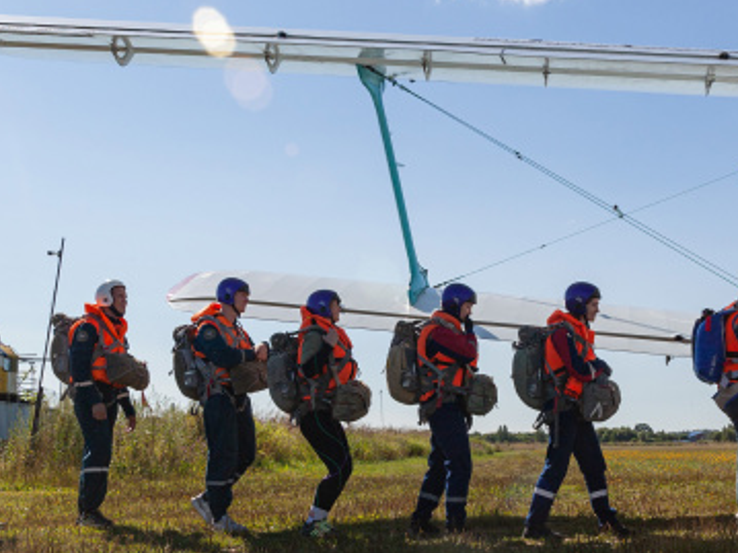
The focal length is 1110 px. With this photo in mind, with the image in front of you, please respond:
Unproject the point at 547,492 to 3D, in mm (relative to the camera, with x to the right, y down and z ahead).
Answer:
(1700, 2049, 10395)

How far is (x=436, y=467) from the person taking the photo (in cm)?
1119

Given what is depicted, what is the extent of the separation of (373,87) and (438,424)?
452cm

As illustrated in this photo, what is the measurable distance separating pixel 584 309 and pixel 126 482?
42.1 ft

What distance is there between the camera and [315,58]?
43.5 ft

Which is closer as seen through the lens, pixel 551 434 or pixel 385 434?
pixel 551 434

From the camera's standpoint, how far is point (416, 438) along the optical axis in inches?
1635

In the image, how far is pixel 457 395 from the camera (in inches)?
436

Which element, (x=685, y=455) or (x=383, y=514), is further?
(x=685, y=455)

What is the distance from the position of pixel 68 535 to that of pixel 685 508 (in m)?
7.21

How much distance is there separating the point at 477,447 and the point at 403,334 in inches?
1501

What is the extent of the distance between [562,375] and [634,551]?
7.30 ft

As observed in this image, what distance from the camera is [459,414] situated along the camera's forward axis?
440 inches

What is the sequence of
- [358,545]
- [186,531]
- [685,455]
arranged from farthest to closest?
1. [685,455]
2. [186,531]
3. [358,545]

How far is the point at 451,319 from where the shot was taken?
1120cm

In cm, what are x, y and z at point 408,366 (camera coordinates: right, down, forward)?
(40, 92, 1120)

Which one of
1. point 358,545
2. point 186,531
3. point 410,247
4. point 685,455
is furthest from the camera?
point 685,455

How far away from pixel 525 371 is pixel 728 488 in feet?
25.5

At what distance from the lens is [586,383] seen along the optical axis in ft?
34.6

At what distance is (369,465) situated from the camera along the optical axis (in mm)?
31769

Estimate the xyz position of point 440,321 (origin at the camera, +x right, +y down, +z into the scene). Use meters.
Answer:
(0.73, 0.46, 11.17)

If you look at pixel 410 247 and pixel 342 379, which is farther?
pixel 410 247

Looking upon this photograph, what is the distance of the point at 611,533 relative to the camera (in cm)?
1077
